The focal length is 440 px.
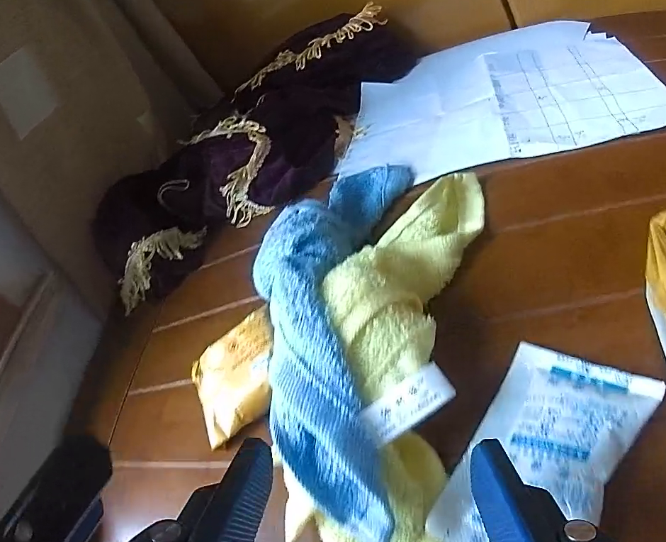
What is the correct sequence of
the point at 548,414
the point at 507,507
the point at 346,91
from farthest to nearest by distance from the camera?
the point at 346,91 > the point at 548,414 > the point at 507,507

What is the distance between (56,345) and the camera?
0.374 m

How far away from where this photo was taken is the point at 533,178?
25.5cm

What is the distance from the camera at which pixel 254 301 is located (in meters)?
0.315

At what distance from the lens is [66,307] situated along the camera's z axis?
0.395m

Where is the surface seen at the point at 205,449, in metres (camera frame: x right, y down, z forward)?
(-0.079, 0.104, 0.239)

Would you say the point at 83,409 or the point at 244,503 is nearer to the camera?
the point at 244,503

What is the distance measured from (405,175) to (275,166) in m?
0.126

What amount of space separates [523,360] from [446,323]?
0.050 metres

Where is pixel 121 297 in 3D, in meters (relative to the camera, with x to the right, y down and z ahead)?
(-0.226, 0.022, 0.428)

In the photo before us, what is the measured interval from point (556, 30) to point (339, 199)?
0.348 meters

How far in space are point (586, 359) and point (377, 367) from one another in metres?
0.091

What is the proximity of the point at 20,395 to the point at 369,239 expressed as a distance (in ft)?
1.123

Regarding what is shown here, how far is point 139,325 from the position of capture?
15.35 inches

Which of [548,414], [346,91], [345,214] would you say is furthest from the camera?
[346,91]

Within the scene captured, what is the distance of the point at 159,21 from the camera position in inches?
19.30

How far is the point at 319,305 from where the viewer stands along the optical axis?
18.4 cm

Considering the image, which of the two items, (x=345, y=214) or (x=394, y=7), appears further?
(x=394, y=7)

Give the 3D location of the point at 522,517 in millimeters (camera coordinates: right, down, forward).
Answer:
(38, 49, 72)

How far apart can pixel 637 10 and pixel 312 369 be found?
0.569 meters

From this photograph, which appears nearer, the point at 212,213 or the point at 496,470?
the point at 496,470

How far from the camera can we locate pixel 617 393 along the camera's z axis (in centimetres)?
13.2

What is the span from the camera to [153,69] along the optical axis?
507 millimetres
